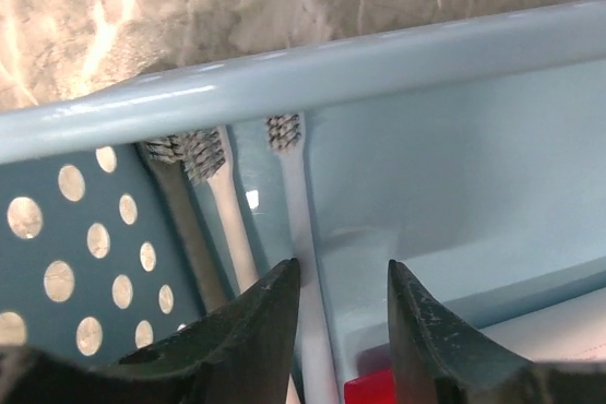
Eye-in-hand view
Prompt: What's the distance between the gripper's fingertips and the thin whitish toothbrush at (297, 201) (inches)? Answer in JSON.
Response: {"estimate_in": 1.0}

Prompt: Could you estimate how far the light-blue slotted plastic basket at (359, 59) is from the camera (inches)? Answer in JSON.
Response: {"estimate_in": 2.2}

